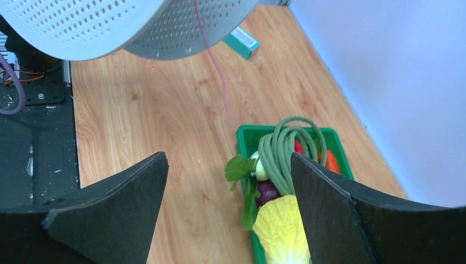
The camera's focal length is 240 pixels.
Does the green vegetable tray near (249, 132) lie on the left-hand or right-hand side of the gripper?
Right, as far as I can tell.

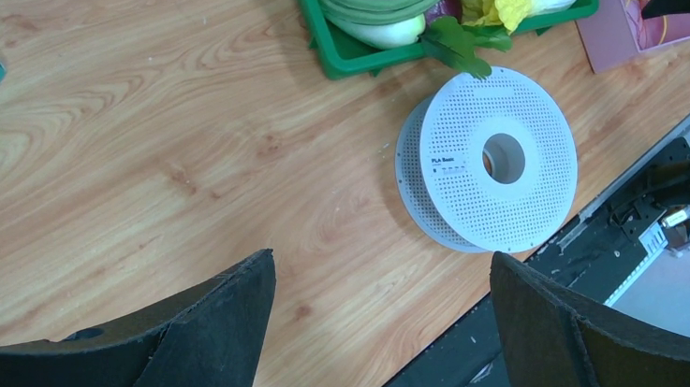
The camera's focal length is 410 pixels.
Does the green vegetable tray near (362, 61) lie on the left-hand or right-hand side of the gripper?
Left, as far as I can tell.

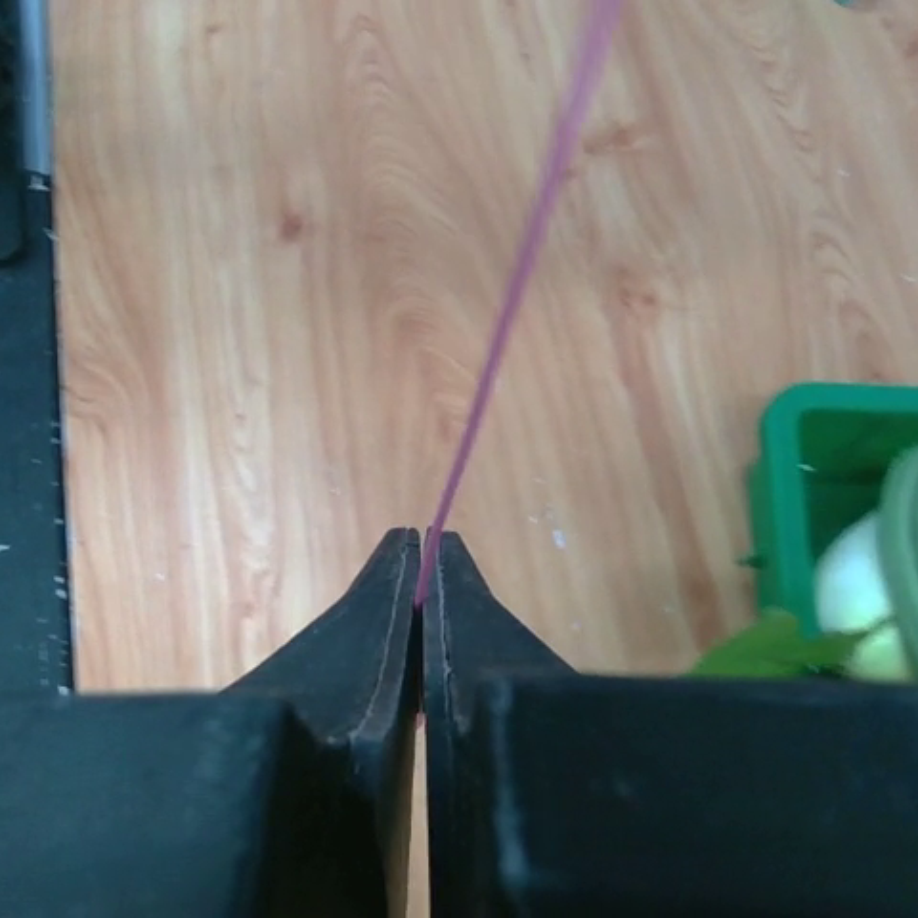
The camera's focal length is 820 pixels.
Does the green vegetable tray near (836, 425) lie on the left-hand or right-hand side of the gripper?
Right, as far as I can tell.

